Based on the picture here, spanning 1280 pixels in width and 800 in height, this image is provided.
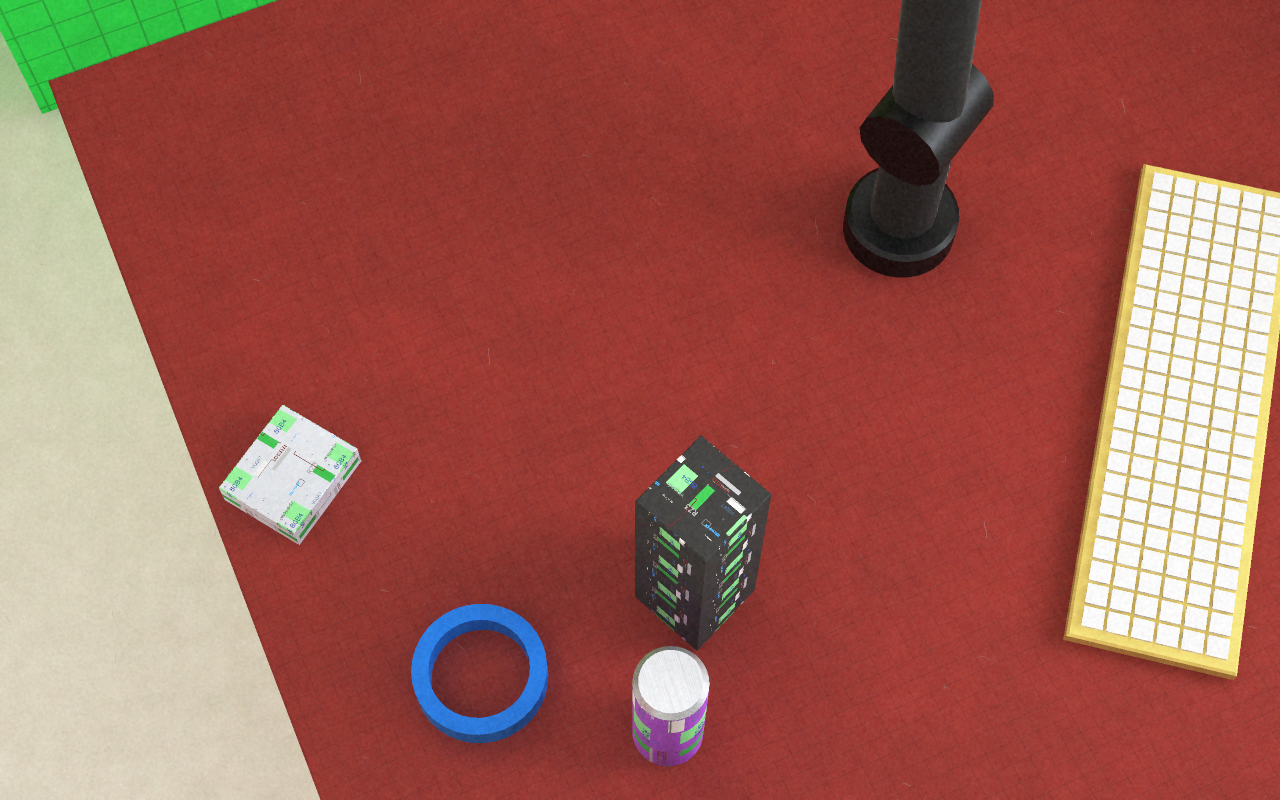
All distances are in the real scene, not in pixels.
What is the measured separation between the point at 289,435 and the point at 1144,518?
0.673 metres

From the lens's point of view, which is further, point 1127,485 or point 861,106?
point 861,106

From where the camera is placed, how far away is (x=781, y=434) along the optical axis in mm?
1535

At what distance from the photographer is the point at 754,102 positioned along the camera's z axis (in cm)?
166.9

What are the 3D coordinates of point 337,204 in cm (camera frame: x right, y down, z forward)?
(-25.8, -16.6, 162.4)

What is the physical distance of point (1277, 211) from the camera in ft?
5.264

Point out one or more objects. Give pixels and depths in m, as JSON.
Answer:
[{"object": "box", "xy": [699, 541], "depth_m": 1.283}, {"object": "can", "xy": [669, 705], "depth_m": 1.302}]

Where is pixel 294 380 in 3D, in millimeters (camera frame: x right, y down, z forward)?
(-281, -16, 1553)

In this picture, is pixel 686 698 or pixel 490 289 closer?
pixel 686 698

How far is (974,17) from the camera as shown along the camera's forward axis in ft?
4.348

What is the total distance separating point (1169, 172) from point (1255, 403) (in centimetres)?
22.2

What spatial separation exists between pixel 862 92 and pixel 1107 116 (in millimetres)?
214

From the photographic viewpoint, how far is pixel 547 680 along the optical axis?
4.727 feet

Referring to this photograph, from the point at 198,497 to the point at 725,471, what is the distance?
121.1 cm

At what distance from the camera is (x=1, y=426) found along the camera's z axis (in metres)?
2.392

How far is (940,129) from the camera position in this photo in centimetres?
141.8

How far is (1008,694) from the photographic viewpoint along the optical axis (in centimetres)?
144.4

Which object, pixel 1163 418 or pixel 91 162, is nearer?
pixel 1163 418
